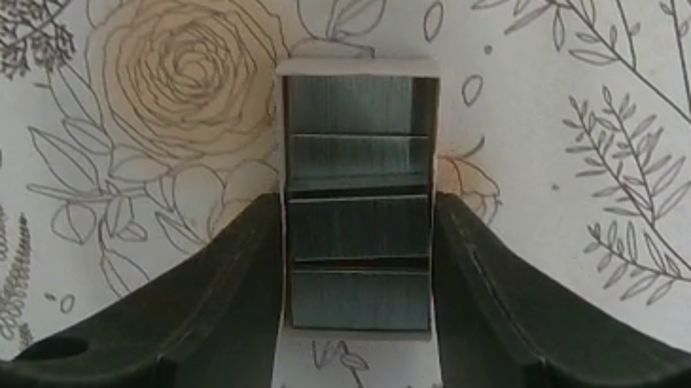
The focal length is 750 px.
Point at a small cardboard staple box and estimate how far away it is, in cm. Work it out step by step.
Position in the image: (356, 123)
Endpoints: (358, 59), (358, 335)
Size in pixels = 335 − 59 = 276 px
Actual size ≈ 5.3 cm
Distance from the camera = focal length × actual size ÷ size in pixels = 750 × 5.3 ÷ 276 = 14.4 cm
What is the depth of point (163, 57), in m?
0.146
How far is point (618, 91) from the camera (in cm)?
14.6
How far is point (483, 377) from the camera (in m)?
0.081
